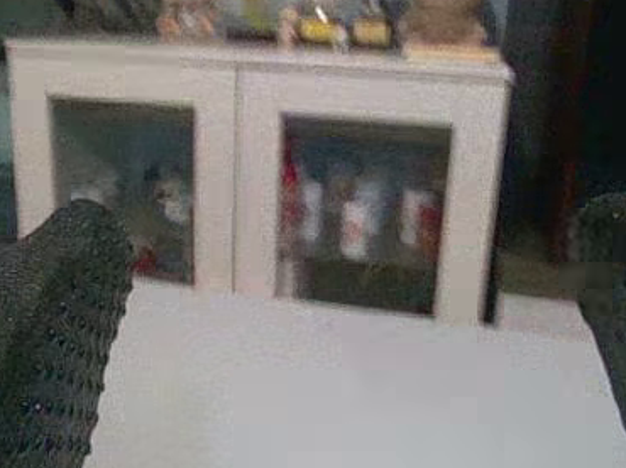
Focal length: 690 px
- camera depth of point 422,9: 117.9cm.
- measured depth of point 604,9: 90.3cm.
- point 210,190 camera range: 103.8cm.
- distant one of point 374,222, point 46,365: Point 374,222.
